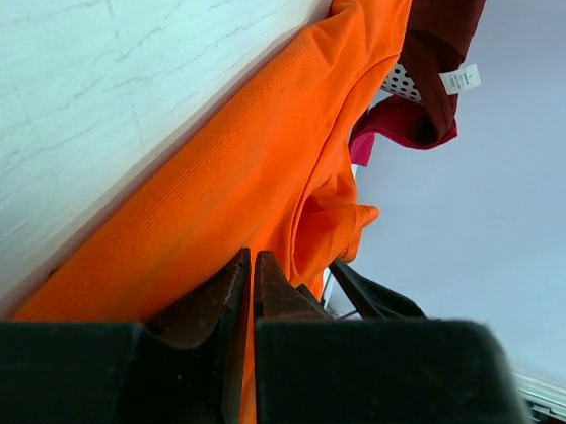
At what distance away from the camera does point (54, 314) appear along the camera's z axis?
62 millimetres

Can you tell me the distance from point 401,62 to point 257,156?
0.34 metres

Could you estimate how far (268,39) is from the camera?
0.418 ft

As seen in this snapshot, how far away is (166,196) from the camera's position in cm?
8.5

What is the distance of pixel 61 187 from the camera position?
60 mm

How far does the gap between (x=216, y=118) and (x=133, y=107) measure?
36mm

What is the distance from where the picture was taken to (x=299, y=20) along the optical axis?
0.15m

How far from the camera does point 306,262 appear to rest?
20.2 cm

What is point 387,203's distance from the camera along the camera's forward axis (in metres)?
0.82

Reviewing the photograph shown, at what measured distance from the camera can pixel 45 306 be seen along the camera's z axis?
6.1 cm

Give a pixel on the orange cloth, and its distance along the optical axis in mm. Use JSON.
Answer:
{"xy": [235, 168], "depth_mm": 113}

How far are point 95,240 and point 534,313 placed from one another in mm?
991

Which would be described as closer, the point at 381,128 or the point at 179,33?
the point at 179,33

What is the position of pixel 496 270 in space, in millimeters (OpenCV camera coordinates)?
(436, 119, 825)

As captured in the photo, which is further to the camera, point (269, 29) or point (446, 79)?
point (446, 79)

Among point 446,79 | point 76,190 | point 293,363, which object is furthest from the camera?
point 446,79

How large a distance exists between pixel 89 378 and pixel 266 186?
0.12 meters

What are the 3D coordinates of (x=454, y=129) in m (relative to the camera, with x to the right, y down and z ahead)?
(0.192, -0.093, 0.452)
